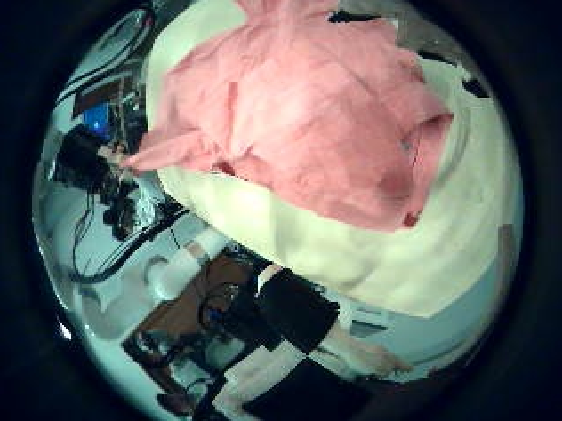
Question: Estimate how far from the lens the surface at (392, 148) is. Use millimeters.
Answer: 74

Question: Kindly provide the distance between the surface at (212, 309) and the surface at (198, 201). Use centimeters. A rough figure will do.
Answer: 33

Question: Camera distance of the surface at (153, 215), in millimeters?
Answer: 1011

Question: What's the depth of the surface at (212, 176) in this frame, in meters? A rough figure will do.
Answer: 0.29

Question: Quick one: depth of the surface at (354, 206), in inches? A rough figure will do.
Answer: 4

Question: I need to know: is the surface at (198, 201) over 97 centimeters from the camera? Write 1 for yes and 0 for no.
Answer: 0

